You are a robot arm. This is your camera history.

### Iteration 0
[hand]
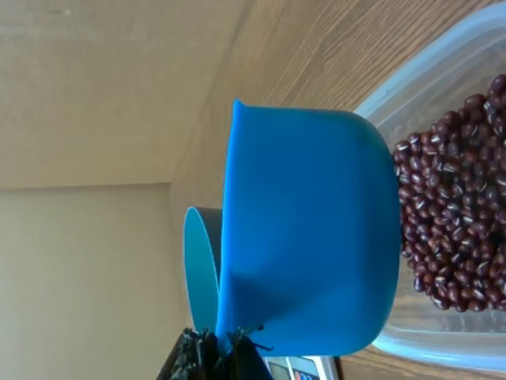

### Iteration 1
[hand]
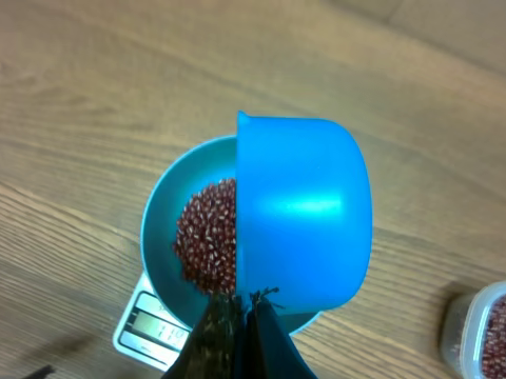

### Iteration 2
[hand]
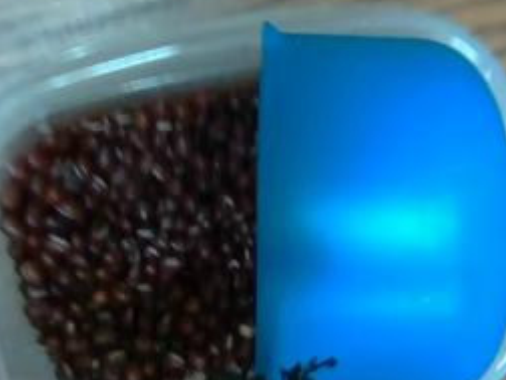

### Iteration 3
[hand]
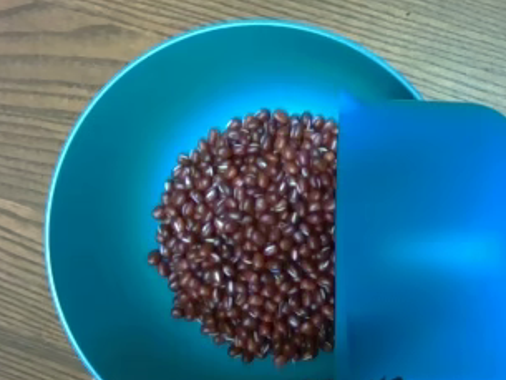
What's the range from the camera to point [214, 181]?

Point [214, 181] sits 26.3 centimetres from the camera.

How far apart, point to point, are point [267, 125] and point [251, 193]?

Going straight from point [267, 125] to point [251, 193] covers 3.5 centimetres.

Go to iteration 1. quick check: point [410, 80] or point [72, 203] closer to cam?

Between point [72, 203] and point [410, 80], the nearer to the camera turns out to be point [72, 203].

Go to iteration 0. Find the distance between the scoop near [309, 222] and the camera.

The camera sees the scoop near [309, 222] at a depth of 10.3 centimetres.

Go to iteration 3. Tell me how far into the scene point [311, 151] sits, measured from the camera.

The depth of point [311, 151] is 25.5 centimetres.

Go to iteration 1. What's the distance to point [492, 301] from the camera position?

Point [492, 301] appears at a camera distance of 31.4 centimetres.

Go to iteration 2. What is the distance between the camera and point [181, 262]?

Point [181, 262] lies at roughly 20.5 centimetres from the camera.

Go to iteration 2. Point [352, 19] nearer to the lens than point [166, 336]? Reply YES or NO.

NO

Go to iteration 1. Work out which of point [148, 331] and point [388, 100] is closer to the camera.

Comparing point [148, 331] and point [388, 100], the smaller distance from the camera belongs to point [148, 331].

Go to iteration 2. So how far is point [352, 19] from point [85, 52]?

The straight-line distance between point [352, 19] and point [85, 52] is 9.7 centimetres.

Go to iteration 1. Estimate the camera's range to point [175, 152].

As far as I can tell, point [175, 152] is 38.4 centimetres from the camera.

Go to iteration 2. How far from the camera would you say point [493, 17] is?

Point [493, 17] is at a depth of 25.4 centimetres.

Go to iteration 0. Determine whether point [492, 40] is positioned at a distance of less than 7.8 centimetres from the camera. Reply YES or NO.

NO

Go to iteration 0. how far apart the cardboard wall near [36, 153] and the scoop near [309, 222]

Between the cardboard wall near [36, 153] and the scoop near [309, 222], the distance is 90.8 centimetres.

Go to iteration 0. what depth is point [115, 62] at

The estimated depth of point [115, 62] from the camera is 60.5 centimetres.

